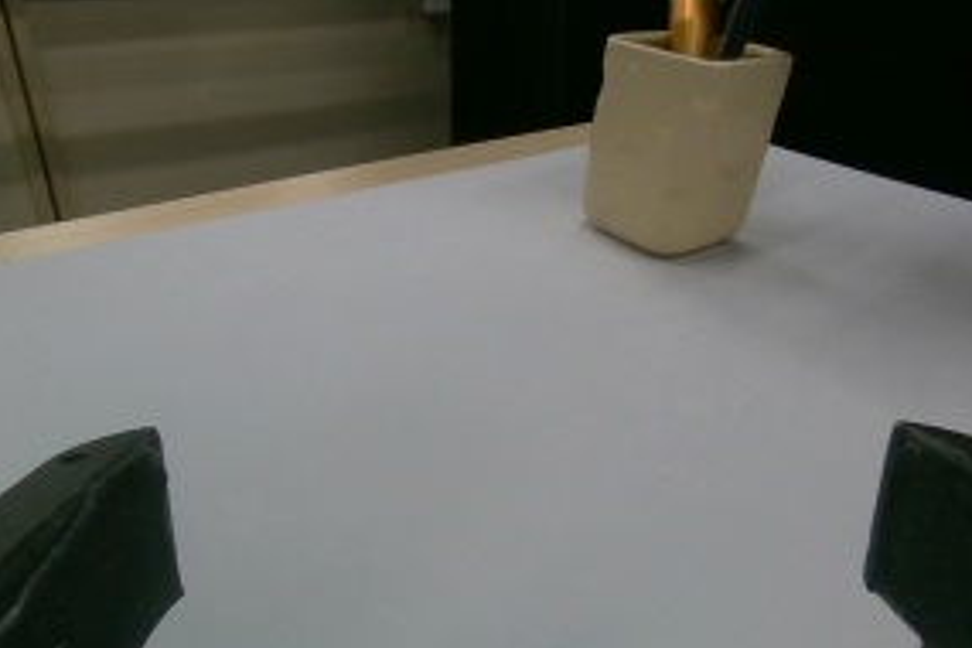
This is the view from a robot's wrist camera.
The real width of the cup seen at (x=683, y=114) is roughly 4 inches.
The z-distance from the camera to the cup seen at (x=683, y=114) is 15 inches.
